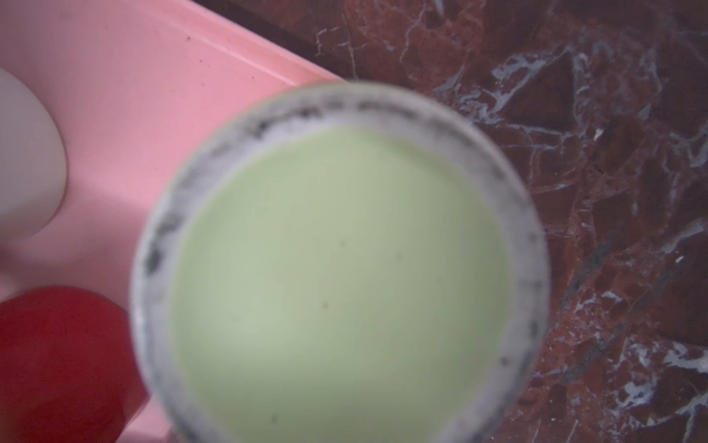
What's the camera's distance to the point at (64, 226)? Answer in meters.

0.13 meters

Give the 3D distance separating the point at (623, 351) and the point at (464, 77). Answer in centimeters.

20 centimeters

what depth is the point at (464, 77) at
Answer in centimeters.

13 centimeters

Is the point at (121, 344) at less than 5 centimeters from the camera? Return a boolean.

false

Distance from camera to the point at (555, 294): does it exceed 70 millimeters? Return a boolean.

true

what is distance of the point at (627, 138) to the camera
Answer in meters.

0.15 meters

